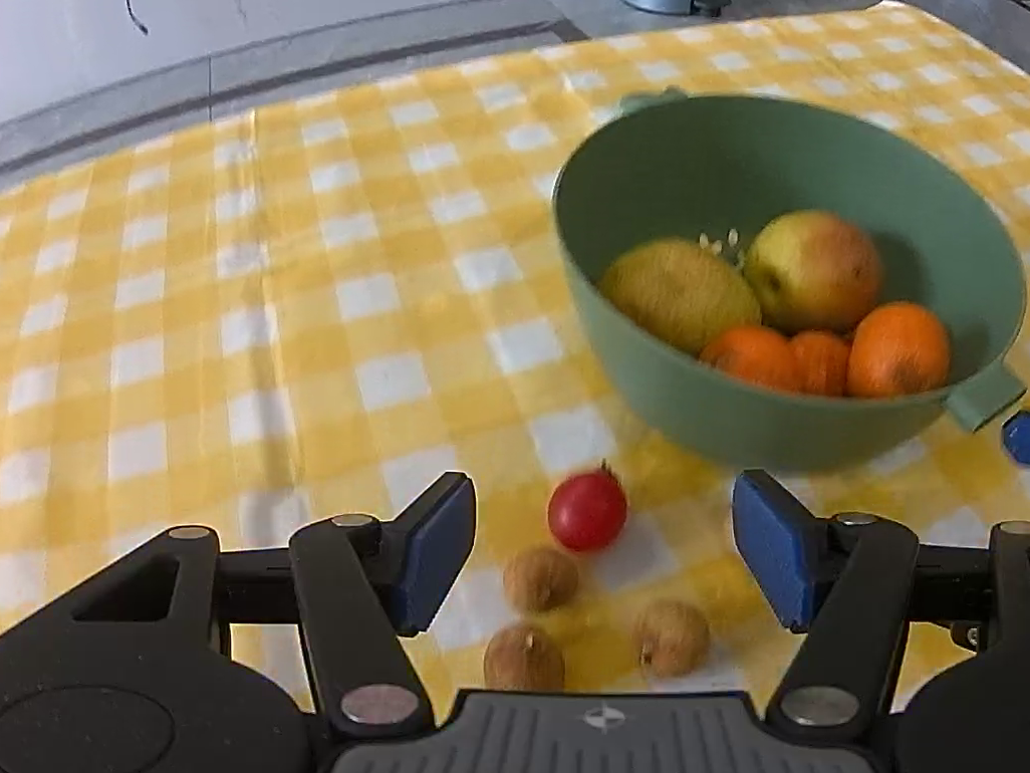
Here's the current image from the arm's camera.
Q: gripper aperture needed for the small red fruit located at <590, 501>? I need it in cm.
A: about 2.9 centimetres
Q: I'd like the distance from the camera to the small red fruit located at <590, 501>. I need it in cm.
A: about 25.9 centimetres
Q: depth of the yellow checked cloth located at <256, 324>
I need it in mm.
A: about 338 millimetres
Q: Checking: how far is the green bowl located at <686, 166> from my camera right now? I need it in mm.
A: about 363 millimetres
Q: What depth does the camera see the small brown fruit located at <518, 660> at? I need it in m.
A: about 0.215 metres
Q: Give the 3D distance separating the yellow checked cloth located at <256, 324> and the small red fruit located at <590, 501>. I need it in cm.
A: about 19.3 centimetres
